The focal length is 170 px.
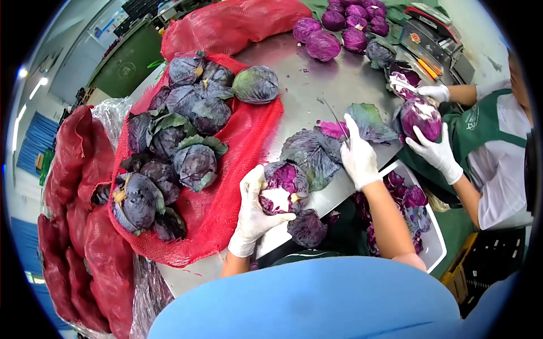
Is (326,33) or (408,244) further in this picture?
(326,33)

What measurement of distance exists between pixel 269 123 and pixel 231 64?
0.816ft

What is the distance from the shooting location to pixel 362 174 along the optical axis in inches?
12.63

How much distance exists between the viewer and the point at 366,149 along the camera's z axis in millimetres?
330

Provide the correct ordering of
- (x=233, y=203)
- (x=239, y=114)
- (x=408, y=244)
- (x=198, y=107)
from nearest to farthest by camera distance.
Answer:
(x=408, y=244) → (x=233, y=203) → (x=198, y=107) → (x=239, y=114)

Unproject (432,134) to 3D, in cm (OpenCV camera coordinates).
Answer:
(43.3, -10.1, 30.9)

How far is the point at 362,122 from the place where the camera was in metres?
0.468

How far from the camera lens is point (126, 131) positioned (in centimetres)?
37.4

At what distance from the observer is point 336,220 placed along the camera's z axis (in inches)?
20.04

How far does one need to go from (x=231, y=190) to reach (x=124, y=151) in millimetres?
349

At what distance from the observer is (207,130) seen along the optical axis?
0.496 metres

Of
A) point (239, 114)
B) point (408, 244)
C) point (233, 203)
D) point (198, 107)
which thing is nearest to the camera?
point (408, 244)

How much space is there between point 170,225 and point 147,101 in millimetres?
475

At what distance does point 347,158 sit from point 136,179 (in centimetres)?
51.4

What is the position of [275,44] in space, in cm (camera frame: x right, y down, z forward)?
(1.5, -59.4, 64.9)

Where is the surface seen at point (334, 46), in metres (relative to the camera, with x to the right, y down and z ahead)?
(0.221, -0.442, 0.469)

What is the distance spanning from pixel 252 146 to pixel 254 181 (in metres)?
0.166

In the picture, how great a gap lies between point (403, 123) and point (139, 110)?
88.1 cm

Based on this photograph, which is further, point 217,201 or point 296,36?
point 296,36

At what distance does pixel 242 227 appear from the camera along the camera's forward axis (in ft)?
1.187

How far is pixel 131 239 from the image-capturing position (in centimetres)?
31.8

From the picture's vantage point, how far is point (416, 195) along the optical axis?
541 mm
